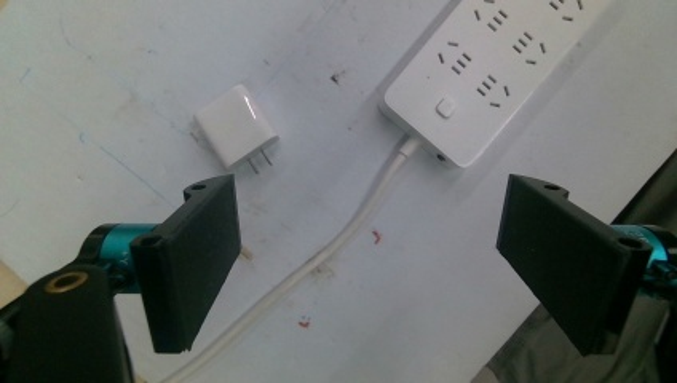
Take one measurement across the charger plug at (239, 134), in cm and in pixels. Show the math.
Physical size ≈ 5.4 cm
Edge pixels: (215, 99), (255, 157)
Size in the image = √((255 - 215)² + (157 - 99)²) = 70 px
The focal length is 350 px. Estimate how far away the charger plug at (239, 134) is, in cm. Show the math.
Distance = focal length × physical size / size in the image = 350 × 5.4 / 70 = 27.0 cm
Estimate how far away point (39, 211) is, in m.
0.288
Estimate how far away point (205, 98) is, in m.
0.285
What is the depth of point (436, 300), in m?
0.292
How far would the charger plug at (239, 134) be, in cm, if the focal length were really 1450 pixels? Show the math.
Distance = focal length × physical size / size in the image = 1450 × 5.4 / 70 = 111.9 cm
